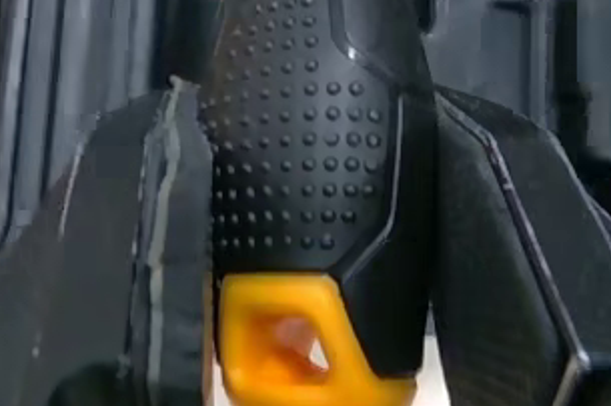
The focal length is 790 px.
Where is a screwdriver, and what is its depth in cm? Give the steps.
Pixel: (317, 37)
Edges: (208, 71), (423, 54)
Span in the image = √((423 − 208)² + (71 − 54)²) = 216 px
True span ≈ 2.3 cm
Distance from the camera = focal length × true span / span in the image = 790 × 2.3 / 216 = 8.4 cm
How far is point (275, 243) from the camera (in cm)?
7.7
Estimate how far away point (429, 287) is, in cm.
8.0
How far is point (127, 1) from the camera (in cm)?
12.8
